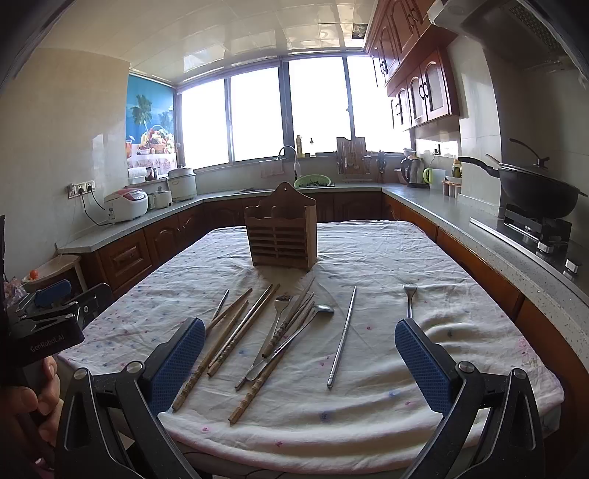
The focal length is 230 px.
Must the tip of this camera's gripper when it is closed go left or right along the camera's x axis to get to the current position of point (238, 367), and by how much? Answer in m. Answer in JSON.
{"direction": "left", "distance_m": 0.076}

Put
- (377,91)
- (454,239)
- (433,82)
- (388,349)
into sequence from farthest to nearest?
(377,91)
(433,82)
(454,239)
(388,349)

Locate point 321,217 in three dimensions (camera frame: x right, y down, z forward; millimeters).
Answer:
(168, -260, 1669)

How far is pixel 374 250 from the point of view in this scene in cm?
56.2

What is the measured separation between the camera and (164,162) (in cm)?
205.2

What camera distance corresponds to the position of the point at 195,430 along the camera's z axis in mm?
157

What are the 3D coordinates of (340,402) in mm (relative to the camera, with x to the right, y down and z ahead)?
(42, 151, 191)

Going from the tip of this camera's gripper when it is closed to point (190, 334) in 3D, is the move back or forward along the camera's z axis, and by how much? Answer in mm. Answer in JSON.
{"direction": "back", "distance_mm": 40}

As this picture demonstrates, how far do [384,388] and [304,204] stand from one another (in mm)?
399

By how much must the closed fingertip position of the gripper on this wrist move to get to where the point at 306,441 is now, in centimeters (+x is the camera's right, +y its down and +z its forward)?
(0.5, 12.9, 2.0)

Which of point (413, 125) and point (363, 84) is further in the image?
point (363, 84)

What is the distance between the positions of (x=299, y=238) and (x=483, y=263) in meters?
0.436

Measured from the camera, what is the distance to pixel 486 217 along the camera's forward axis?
63.0 centimetres

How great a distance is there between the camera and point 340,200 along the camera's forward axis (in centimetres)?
159.7

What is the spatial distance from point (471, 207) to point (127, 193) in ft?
6.330

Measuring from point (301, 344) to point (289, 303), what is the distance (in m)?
0.102

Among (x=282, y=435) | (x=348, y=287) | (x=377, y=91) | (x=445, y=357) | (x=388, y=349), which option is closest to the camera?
(x=445, y=357)

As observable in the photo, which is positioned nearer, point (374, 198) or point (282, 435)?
point (282, 435)

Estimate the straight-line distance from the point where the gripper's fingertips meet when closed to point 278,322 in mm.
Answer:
212

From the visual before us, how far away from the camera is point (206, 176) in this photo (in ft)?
7.466

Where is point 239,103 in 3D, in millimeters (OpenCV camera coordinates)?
(-666, -1677, 2082)

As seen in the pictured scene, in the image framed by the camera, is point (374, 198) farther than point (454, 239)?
Yes

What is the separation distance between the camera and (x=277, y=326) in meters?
0.320

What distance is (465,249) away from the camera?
1.604 ft

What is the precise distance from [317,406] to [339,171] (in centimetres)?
194.1

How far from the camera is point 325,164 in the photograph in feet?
6.613

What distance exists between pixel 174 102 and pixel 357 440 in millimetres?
3152
